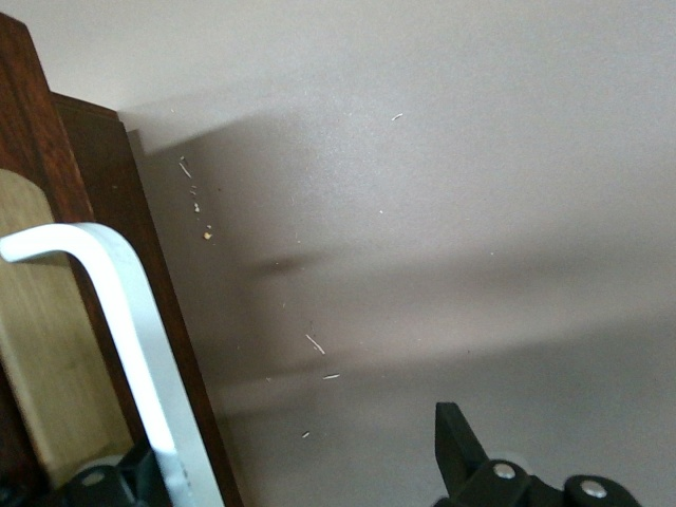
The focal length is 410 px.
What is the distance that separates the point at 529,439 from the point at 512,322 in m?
0.08

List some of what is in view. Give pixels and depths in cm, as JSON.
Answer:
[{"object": "handle", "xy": [117, 318], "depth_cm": 11.4}]

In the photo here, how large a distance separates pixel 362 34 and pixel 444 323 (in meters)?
0.18

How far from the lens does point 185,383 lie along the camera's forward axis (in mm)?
260

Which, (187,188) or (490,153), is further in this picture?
(187,188)

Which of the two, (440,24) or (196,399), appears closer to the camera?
(440,24)

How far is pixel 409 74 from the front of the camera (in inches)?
9.09

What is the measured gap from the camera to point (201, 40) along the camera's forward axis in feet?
0.82

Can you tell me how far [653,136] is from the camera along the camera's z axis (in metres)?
0.21

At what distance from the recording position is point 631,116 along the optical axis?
21.4 centimetres

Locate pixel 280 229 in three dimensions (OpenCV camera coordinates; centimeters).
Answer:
(-3.9, -1.8, 26.0)

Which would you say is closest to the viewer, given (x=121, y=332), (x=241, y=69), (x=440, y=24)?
(x=121, y=332)

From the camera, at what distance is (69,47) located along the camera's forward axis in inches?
10.56

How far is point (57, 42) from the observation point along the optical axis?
269 mm

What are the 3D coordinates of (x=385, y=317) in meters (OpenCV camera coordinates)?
(0.027, 0.037, 0.256)

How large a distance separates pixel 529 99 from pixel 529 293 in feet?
0.35

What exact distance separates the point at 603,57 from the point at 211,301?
10.61 inches

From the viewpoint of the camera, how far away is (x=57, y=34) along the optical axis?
0.27 m
